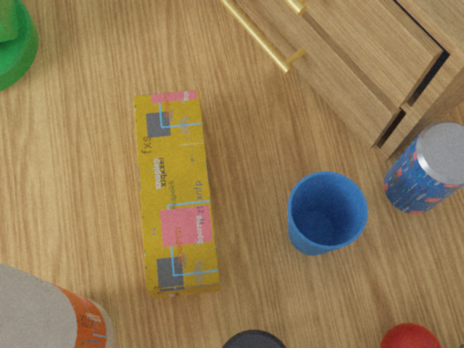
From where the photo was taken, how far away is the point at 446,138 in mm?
530

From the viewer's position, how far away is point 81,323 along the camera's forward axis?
45.4cm

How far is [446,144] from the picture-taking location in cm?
52.8

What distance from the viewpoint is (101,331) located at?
1.716 ft

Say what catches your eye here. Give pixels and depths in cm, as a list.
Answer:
- box (175, 196): 56.1 cm

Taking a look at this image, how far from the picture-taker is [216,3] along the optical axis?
2.356 ft

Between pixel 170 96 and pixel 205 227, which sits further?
pixel 170 96

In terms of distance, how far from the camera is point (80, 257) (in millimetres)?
611

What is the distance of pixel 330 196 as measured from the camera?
0.582 meters

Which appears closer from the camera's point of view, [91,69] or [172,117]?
[172,117]

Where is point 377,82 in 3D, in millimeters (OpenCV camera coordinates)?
(141, -89, 535)

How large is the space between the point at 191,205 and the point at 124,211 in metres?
0.109

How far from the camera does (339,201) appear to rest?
0.577 metres

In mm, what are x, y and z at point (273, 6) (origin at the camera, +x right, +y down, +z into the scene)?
(47, -189, 622)

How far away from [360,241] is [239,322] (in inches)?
6.43

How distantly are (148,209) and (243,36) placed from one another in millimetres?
277

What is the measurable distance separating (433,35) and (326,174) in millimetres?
163

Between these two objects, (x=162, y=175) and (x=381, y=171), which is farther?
(x=381, y=171)
